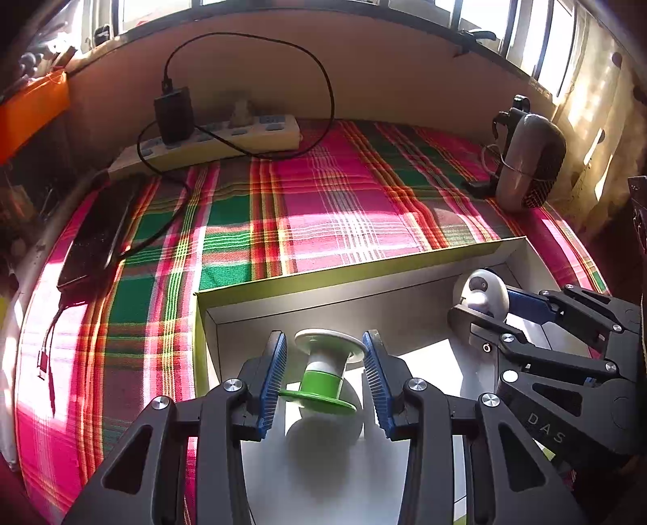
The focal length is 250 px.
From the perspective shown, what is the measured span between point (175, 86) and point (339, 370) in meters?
0.418

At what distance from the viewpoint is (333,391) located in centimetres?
9.3

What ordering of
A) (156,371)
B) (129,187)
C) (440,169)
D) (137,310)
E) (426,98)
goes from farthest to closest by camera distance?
(426,98) → (440,169) → (129,187) → (137,310) → (156,371)

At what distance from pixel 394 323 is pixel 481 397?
0.266ft

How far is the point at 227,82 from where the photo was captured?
0.266m

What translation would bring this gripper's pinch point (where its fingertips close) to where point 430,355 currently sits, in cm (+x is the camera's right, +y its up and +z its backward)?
(6.4, -1.3, -0.3)

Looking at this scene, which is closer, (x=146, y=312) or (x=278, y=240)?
(x=146, y=312)

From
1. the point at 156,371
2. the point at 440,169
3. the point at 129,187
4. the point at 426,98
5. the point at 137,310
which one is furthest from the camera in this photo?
the point at 426,98

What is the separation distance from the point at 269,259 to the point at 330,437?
118 mm

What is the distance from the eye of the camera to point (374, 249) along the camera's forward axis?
18.1 cm

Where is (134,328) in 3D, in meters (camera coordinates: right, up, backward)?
(-0.125, -0.036, -0.127)

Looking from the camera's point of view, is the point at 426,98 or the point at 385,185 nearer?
the point at 385,185

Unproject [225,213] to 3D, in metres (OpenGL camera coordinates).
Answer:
(-0.082, 0.051, -0.193)

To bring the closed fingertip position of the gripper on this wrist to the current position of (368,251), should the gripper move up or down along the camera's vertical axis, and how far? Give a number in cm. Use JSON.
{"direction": "up", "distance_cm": 5.1}

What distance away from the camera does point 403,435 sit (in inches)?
2.51

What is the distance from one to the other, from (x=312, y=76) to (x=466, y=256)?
1.111ft

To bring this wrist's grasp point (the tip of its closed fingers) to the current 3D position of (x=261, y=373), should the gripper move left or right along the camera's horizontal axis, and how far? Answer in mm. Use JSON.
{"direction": "left", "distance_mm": 23}

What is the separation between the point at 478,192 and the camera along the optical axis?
0.254m

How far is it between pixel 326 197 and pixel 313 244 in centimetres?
6.0

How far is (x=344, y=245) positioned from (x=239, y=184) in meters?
0.122

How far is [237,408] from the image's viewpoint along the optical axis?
69 mm

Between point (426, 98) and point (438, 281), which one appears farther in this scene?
point (426, 98)

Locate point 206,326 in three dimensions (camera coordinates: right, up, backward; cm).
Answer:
(-6.0, -2.7, -11.6)

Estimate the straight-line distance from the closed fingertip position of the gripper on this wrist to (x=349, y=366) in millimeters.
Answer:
21

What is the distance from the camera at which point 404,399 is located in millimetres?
73

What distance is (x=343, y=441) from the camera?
10.3cm

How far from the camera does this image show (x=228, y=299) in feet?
0.390
